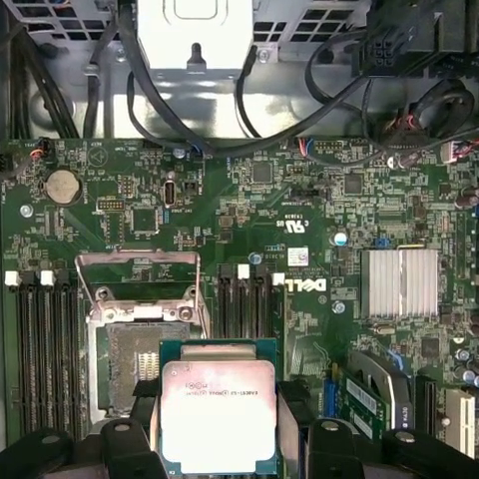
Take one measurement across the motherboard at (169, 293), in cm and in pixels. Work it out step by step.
Real span ≈ 30.0 cm
Endpoints: (4, 288), (474, 303)
Apparent span = √((474 - 4)² + (303 - 288)²) = 470 px
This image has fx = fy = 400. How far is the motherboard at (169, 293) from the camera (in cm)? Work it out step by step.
Distance from the camera = focal length · real span / apparent span = 400 · 30.0 / 470 = 25.5 cm
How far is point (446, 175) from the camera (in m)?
0.26
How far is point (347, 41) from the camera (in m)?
0.26
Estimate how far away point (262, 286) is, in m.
0.24
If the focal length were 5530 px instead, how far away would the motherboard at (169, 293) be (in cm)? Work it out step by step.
Distance from the camera = focal length · real span / apparent span = 5530 · 30.0 / 470 = 353.0 cm
